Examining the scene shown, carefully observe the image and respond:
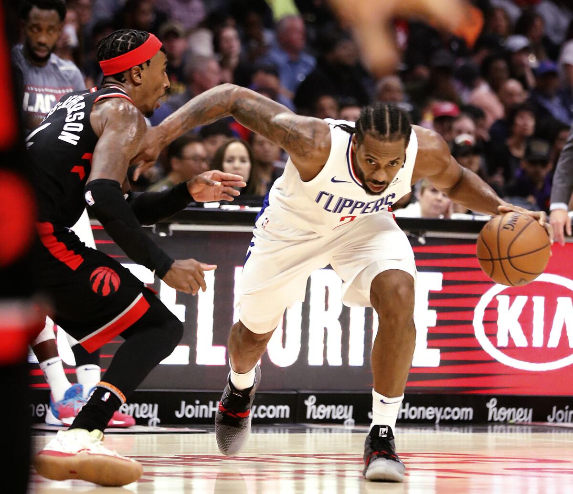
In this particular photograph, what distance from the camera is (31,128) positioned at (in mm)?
11781

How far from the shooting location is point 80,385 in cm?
1016

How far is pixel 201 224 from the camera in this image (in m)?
11.4

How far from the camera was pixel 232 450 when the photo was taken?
909 centimetres

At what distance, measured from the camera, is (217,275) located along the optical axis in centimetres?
1138

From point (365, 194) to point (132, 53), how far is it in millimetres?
1241

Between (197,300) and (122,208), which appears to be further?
(197,300)

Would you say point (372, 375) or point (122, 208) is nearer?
point (122, 208)

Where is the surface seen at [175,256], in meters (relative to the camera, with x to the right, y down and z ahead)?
(-0.70, 0.06, 11.33)

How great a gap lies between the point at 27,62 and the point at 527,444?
4370 mm

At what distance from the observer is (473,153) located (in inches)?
631

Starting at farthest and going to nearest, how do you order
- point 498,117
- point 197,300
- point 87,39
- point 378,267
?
point 498,117 → point 87,39 → point 197,300 → point 378,267

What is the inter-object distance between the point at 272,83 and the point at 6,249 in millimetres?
16741

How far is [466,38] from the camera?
83.3 ft

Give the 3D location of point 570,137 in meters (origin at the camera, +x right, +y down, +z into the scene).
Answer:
(1.82, -0.70, 11.56)

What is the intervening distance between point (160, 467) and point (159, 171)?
8.52 m

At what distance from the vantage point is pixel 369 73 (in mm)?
22797

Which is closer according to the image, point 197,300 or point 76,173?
point 76,173

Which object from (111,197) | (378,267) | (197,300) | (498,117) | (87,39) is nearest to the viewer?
(111,197)

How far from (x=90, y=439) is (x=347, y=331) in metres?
5.34

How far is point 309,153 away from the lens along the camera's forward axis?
797 centimetres

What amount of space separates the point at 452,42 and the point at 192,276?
18.9m

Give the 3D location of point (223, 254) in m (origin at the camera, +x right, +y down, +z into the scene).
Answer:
(-0.40, 0.05, 11.41)
